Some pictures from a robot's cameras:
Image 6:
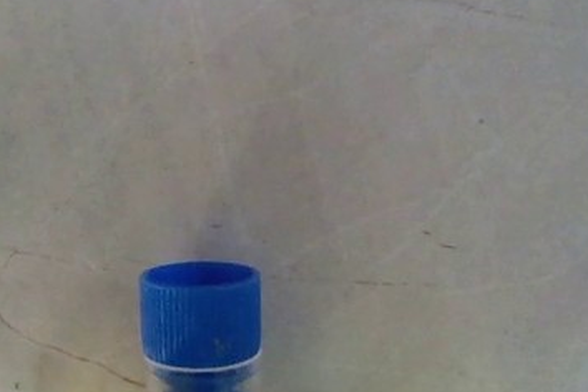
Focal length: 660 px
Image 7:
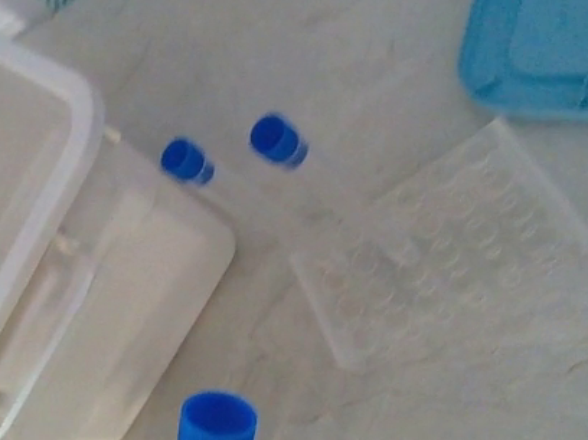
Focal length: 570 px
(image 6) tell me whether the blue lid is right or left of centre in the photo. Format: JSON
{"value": "left"}
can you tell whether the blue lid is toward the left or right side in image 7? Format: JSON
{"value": "right"}
